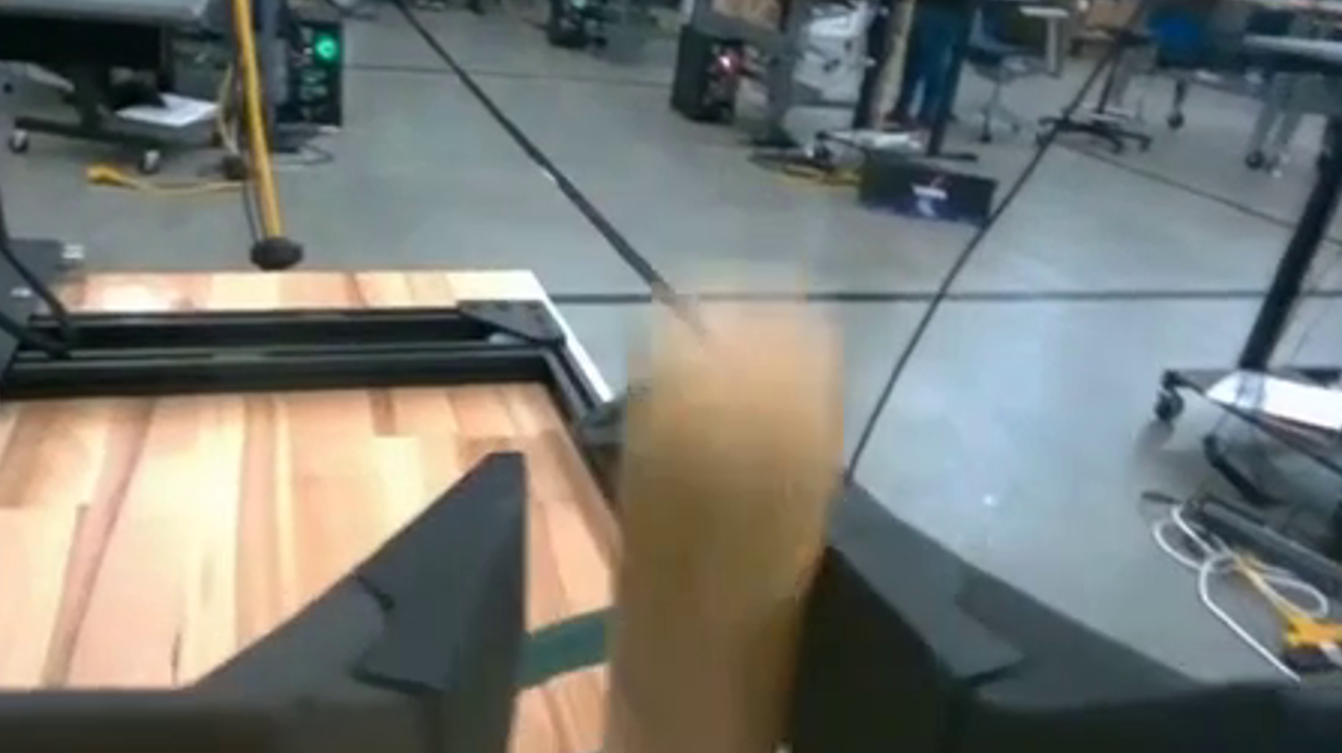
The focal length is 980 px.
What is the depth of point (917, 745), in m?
0.067
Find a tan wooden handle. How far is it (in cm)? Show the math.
Pixel: (722, 541)
Endpoints: (615, 577), (810, 590)
Apparent span = √((810 - 615)² + (590 - 577)²) = 195 px
Actual span ≈ 1.7 cm
Depth = focal length × actual span / apparent span = 980 × 1.7 / 195 = 8.5 cm
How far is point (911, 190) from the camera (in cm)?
414.4
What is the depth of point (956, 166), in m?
4.237
